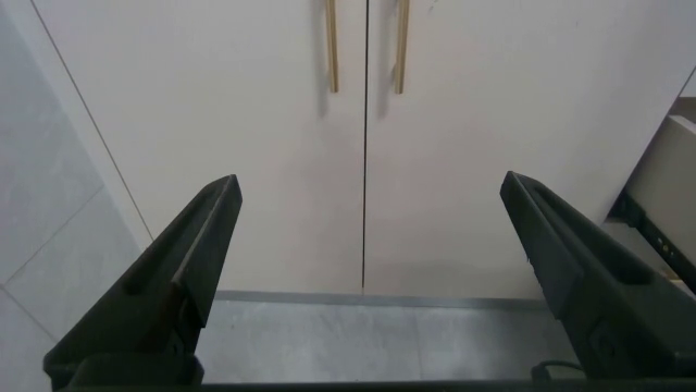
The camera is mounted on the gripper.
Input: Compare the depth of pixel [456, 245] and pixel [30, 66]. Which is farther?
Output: pixel [456, 245]
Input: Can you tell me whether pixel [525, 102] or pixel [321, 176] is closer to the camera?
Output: pixel [525, 102]
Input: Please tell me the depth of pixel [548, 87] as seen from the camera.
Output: around 45.4 centimeters
